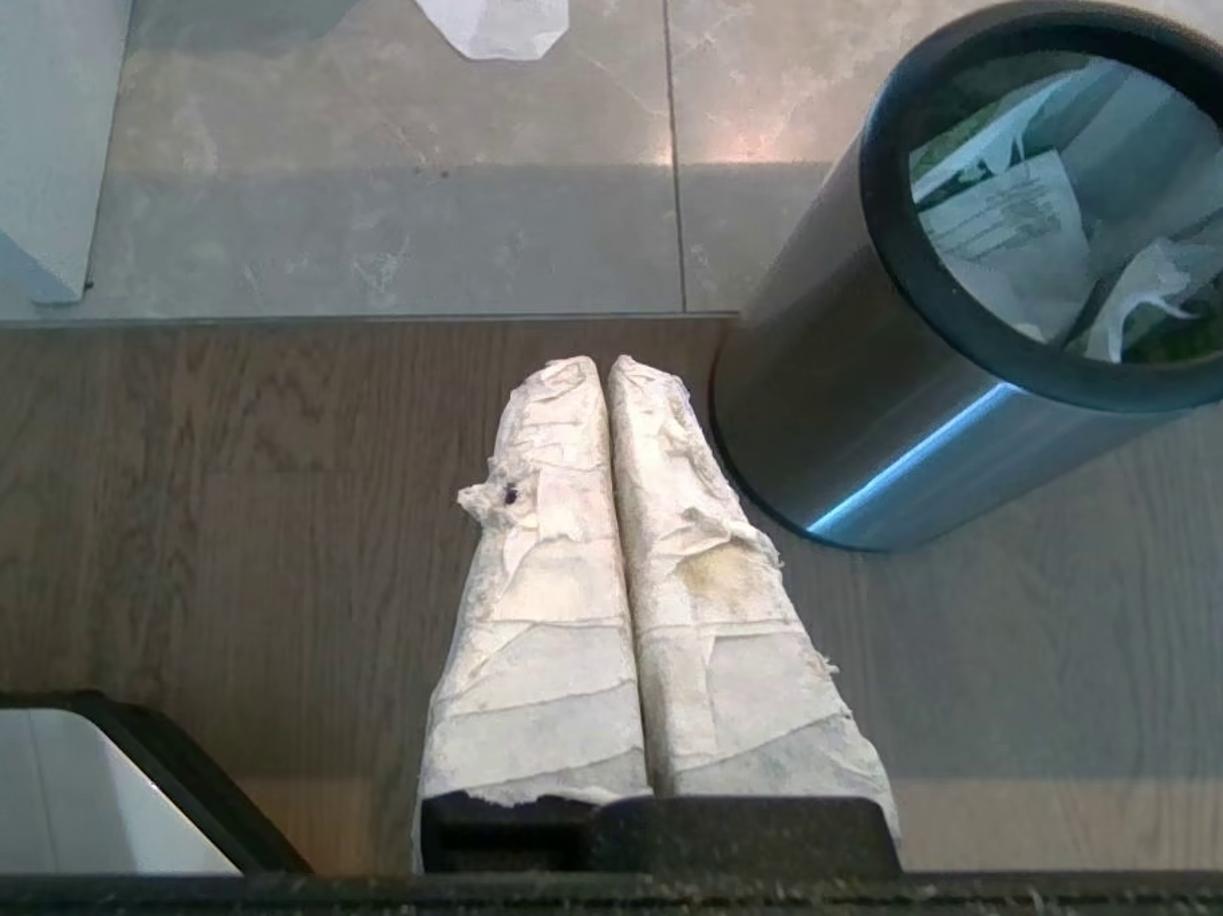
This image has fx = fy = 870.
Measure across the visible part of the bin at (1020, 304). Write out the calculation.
Real span: about 21.6 cm
Opposite edges: (903, 60), (1093, 455)
Apparent span = sqrt((1093 - 903)^2 + (455 - 60)^2) = 438 px
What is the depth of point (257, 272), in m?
0.765
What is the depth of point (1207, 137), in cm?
43.3
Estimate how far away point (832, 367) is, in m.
0.488
